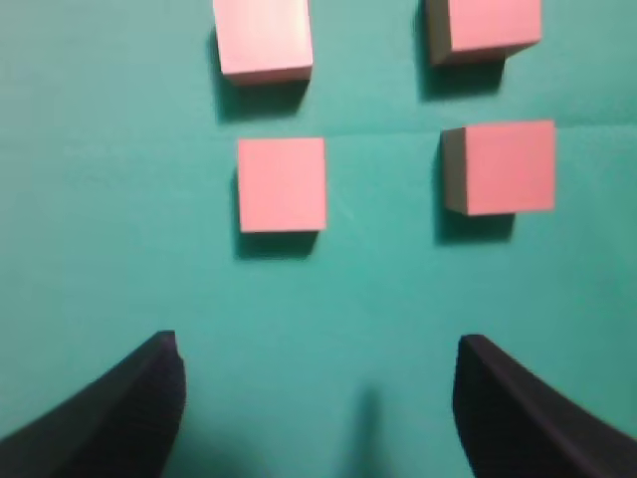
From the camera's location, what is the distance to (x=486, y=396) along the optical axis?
99 millimetres

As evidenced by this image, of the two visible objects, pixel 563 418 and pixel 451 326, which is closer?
pixel 563 418

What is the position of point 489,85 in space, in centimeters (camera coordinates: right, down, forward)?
(6.5, -5.3, 19.1)

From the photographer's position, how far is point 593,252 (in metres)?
0.200

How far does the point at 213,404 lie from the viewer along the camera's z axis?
0.683 feet

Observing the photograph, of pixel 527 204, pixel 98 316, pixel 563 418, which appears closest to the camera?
pixel 563 418

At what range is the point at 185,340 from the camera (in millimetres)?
203

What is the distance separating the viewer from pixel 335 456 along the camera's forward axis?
0.691 ft

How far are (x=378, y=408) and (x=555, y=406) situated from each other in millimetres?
133

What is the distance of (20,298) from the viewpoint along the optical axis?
0.670ft

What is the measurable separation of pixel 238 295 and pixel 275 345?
0.086ft

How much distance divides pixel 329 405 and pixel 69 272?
0.122 metres

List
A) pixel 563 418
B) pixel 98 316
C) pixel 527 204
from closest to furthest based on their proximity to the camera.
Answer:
pixel 563 418 → pixel 527 204 → pixel 98 316

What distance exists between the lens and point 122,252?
0.200 m

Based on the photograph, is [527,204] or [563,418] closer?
[563,418]

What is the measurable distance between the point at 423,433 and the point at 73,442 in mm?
170

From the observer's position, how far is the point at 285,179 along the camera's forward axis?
0.543ft

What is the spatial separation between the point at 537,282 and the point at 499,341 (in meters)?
0.029

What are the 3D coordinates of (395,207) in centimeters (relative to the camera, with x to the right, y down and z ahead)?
(3.0, -0.5, 19.7)

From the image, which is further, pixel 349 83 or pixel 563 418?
pixel 349 83

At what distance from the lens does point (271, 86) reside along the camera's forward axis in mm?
189

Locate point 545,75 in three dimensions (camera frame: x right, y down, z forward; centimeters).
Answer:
(8.8, -5.7, 19.2)

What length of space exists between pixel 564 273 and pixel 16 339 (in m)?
0.227
